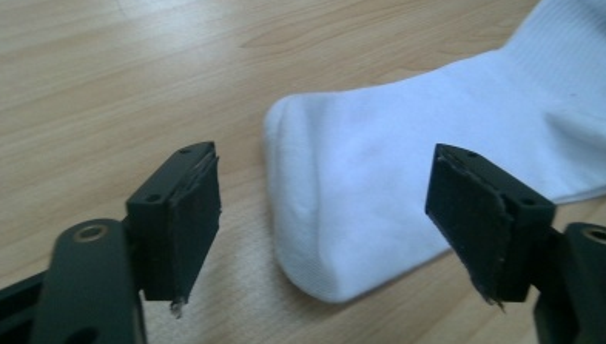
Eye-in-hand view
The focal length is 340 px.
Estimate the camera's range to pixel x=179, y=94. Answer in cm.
~16.2 centimetres.
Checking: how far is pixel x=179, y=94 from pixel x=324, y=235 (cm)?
~9.8 centimetres.
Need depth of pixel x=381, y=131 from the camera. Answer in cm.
~15.2 centimetres.
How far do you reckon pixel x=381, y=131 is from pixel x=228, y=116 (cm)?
~7.1 centimetres.
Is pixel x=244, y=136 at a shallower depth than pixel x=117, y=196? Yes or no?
No.
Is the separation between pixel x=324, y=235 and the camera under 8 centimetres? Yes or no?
No.
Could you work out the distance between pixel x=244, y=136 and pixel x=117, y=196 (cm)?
~5.8 centimetres.
